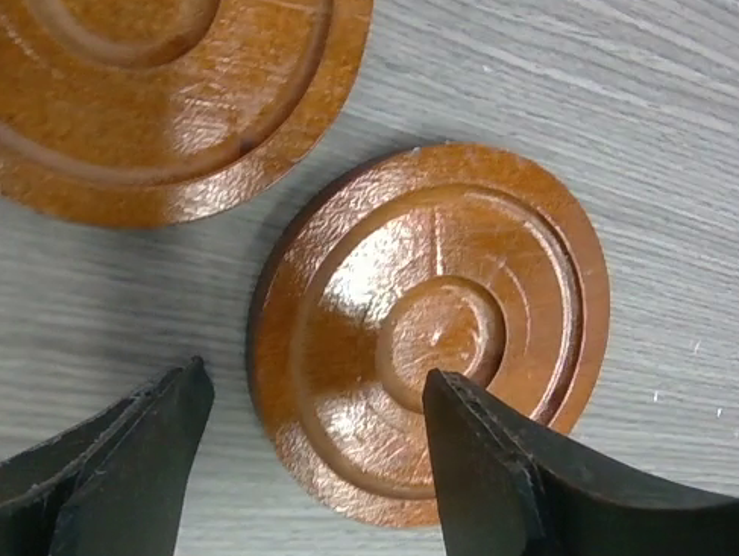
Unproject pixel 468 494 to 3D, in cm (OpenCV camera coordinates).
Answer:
(1.9, 4.1, 11.3)

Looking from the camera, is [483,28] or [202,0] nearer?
[202,0]

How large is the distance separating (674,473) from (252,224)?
18.4 centimetres

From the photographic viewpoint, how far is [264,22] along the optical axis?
13.1 cm

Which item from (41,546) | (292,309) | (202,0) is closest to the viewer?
(41,546)

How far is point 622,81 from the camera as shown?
183mm

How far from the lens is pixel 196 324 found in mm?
146

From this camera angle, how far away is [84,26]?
0.372 ft

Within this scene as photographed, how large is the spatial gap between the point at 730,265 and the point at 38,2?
22.0 centimetres

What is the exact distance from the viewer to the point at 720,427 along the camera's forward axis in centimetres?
22.9

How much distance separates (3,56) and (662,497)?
12.7cm

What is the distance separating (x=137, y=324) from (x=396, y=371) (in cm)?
6.9

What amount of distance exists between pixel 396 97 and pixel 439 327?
2.42 inches

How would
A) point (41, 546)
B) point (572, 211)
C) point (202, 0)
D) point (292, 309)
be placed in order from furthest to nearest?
point (572, 211) > point (292, 309) > point (202, 0) > point (41, 546)

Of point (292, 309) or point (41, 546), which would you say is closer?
point (41, 546)

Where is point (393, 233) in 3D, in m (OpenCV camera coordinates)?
(0.006, -0.011, 0.152)

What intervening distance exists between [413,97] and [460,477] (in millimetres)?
96

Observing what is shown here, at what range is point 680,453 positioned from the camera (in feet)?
0.73

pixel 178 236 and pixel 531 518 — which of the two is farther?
pixel 178 236

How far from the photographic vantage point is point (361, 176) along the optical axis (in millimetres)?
148

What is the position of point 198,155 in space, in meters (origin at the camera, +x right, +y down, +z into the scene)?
(-0.037, -0.026, 0.128)

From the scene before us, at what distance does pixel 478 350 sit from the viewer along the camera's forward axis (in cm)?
17.1

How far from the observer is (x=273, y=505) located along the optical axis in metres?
0.16
